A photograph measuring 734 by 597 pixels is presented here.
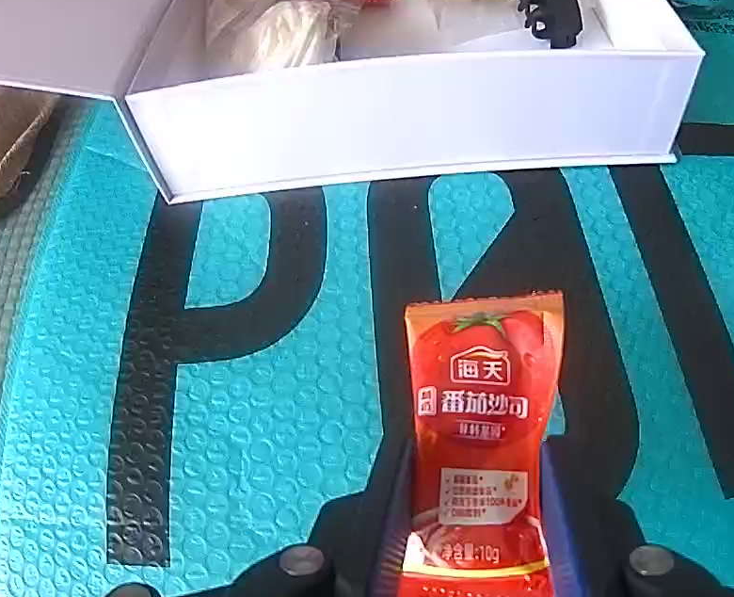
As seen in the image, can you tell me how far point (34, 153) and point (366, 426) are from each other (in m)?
0.27

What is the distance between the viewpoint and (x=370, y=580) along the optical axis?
0.08 metres

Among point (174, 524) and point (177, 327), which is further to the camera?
point (177, 327)

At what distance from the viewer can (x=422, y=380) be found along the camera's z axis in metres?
0.12

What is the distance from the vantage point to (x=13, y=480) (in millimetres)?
203

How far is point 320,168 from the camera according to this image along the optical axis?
0.26 m

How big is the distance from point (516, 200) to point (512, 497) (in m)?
0.16

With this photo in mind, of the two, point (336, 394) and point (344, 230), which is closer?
point (336, 394)

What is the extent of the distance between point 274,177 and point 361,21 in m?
0.14

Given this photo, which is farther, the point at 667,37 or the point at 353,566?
the point at 667,37

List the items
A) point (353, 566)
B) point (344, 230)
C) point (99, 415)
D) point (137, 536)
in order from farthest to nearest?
point (344, 230) > point (99, 415) > point (137, 536) > point (353, 566)

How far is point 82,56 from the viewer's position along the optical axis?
0.723 feet

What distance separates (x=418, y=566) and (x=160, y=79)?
0.24 meters

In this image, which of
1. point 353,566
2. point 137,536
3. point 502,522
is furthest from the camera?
point 137,536

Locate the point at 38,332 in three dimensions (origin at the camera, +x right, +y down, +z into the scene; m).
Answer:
(-0.154, 0.016, 0.239)

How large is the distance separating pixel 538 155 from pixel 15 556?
0.29m

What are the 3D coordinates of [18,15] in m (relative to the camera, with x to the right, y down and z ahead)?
(-0.176, -0.132, 0.220)

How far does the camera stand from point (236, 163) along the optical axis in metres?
0.25

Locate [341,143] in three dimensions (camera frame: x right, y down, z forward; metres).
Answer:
(-0.012, -0.067, 0.246)

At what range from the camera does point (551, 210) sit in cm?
24.5

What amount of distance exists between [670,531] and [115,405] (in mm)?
214

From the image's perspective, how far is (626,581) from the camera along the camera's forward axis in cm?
7.0

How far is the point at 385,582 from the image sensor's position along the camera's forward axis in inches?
3.32
